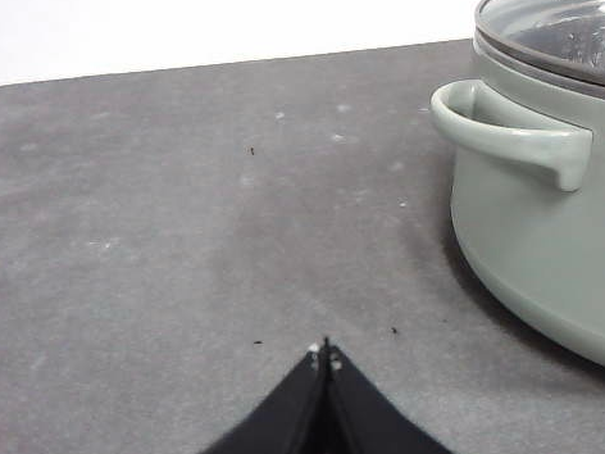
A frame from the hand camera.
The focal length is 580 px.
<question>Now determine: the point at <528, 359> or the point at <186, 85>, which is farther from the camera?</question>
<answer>point at <186, 85></answer>
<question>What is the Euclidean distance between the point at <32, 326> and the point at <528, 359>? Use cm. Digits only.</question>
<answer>26.8</answer>
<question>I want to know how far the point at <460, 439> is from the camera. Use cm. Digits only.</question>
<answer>24.4</answer>
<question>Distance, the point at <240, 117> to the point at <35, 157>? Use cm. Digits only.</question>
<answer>19.3</answer>
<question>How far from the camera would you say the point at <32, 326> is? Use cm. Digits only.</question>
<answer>33.5</answer>
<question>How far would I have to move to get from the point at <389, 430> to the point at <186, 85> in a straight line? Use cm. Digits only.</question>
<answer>65.9</answer>
